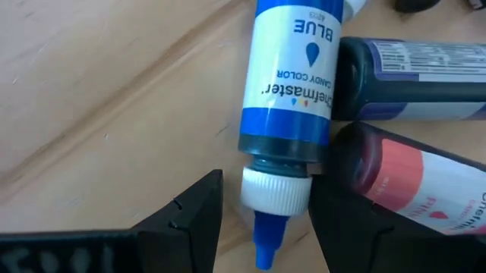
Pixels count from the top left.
[request] If this photo were rotated a quarter turn clockwise, would the pink-labelled bottle at pixel (411, 186) end up below or above the blue-labelled bottle at pixel (292, 83)?
[reply] Below.
[request] If this photo were printed and then turned round through a half circle, which side would the pink-labelled bottle at pixel (411, 186) be on, right or left?
[reply] Left.
